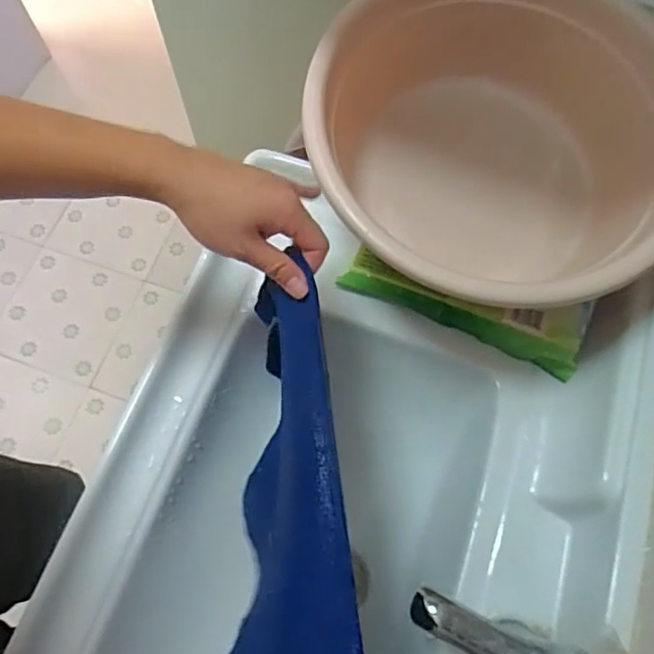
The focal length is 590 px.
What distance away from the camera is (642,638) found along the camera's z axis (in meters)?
0.470

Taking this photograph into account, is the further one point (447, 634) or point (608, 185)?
point (608, 185)

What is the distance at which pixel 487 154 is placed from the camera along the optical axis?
0.681 metres

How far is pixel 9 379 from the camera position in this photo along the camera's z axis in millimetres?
1414

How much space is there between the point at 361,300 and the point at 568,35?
13.62 inches

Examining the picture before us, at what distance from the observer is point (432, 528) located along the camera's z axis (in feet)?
2.146

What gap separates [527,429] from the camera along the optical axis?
60.2 centimetres

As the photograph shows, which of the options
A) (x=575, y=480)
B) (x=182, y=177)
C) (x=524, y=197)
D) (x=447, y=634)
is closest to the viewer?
(x=182, y=177)

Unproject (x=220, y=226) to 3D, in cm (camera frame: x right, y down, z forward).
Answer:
(-7.5, -7.1, 41.4)

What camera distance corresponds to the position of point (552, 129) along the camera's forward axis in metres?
0.657

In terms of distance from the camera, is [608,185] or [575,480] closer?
[575,480]

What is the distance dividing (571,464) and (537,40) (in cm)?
43.0

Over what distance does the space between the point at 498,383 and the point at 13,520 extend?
1.946 feet

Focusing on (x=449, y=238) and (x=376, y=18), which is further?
(x=449, y=238)

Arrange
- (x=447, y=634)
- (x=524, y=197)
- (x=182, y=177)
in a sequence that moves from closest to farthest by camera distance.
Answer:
(x=182, y=177)
(x=447, y=634)
(x=524, y=197)

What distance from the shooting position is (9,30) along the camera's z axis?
1449 millimetres

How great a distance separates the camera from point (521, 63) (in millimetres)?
625

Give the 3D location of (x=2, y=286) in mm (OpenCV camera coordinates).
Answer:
(-814, -102, 1489)

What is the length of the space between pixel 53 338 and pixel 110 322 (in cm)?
13.9

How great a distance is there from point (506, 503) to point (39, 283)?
51.37 inches

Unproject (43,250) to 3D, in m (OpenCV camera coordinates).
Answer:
(-0.735, -0.199, 1.535)

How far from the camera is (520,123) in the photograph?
662mm

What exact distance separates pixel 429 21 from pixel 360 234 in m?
0.268
